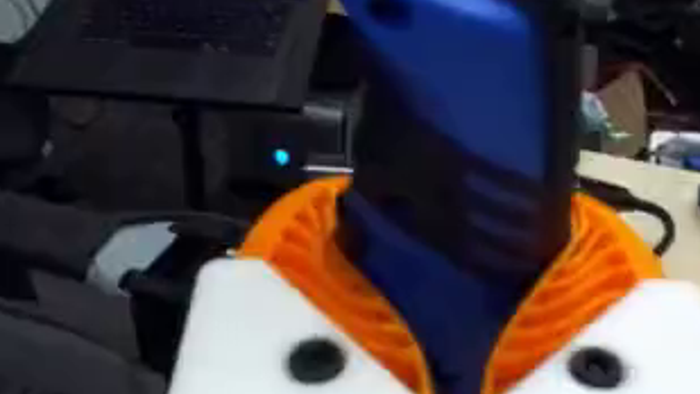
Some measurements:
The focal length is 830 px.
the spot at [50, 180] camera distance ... 221.9 centimeters
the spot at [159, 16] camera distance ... 112.7 centimeters
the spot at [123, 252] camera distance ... 46.6 centimeters
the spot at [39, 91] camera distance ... 104.7 centimeters
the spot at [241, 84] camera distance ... 104.1 centimeters
